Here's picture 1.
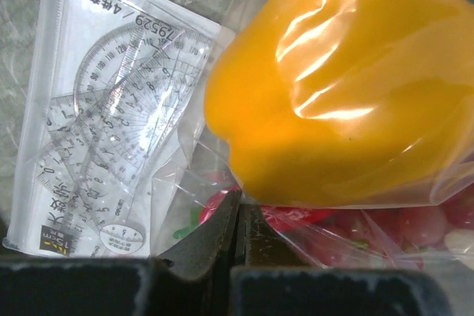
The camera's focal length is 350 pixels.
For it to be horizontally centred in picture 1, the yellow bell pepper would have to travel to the left.
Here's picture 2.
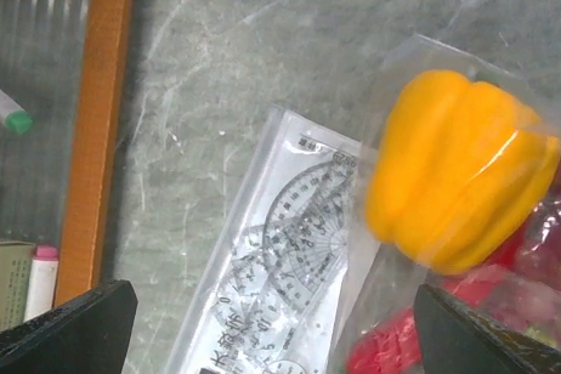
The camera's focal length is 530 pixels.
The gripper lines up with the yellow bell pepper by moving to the right.
